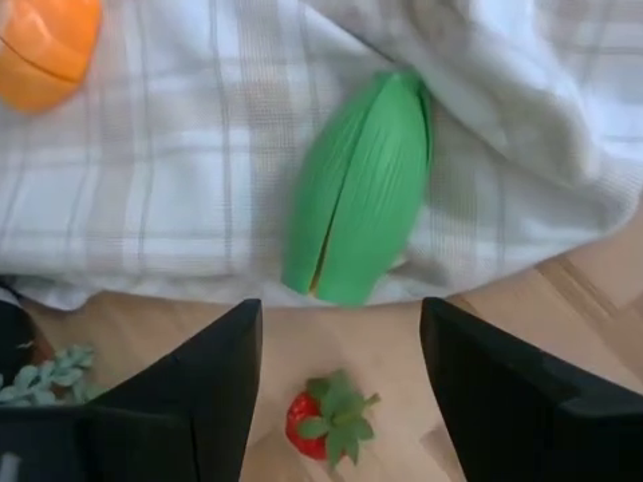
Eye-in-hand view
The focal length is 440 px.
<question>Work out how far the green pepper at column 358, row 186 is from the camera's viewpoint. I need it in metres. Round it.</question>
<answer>0.15</answer>
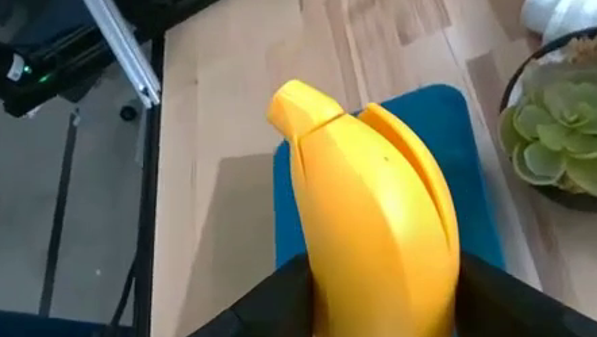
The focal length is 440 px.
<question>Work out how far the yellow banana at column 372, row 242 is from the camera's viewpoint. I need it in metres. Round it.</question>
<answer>0.08</answer>
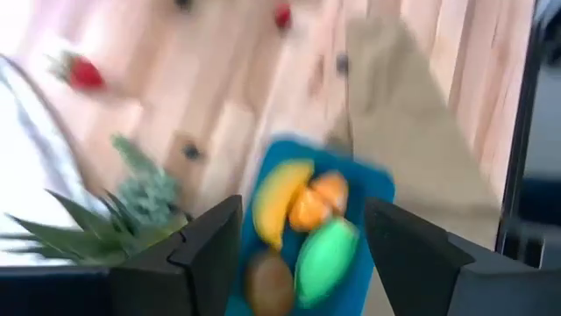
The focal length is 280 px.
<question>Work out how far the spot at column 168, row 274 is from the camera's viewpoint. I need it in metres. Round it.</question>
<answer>0.05</answer>
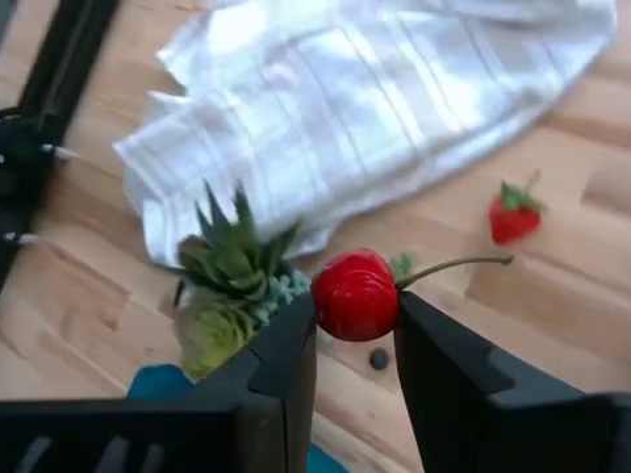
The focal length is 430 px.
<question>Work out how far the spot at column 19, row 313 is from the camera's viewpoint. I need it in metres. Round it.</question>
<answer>0.49</answer>
